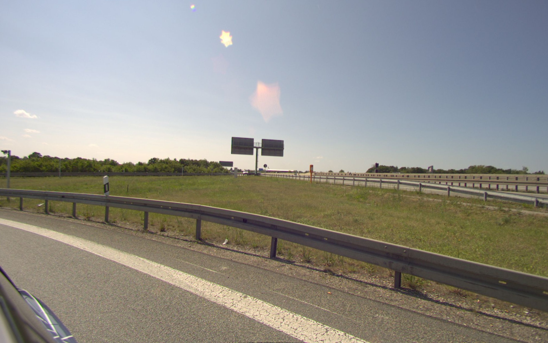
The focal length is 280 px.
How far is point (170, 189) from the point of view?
2065 centimetres

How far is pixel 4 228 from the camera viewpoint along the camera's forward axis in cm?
740

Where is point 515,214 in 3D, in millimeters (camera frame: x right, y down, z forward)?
(7455, 1292, 8648)

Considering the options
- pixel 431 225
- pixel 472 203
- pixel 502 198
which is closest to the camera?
pixel 431 225

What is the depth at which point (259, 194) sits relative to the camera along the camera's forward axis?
16482 millimetres

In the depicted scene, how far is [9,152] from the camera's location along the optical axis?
1530cm

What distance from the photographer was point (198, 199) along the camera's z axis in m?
14.7

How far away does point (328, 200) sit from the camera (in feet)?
44.2

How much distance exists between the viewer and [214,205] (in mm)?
11540

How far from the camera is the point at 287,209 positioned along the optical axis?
32.5ft

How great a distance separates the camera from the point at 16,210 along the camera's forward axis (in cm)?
1098

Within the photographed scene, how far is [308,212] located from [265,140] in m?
65.9

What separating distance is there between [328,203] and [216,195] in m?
6.44

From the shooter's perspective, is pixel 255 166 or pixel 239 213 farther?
pixel 255 166

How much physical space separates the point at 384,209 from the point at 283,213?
12.6 ft

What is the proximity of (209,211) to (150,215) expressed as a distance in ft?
6.54

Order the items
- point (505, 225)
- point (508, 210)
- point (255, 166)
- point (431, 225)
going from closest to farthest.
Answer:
point (431, 225) < point (505, 225) < point (508, 210) < point (255, 166)

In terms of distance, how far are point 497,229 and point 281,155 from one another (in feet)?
228

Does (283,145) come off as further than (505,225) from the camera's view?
Yes

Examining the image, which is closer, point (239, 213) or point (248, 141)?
point (239, 213)

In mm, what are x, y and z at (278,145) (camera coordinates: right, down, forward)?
(2264, -6462, 75071)

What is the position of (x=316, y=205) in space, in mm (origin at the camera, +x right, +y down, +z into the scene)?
(1879, 1336, 11354)

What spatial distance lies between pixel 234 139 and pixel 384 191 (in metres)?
57.8
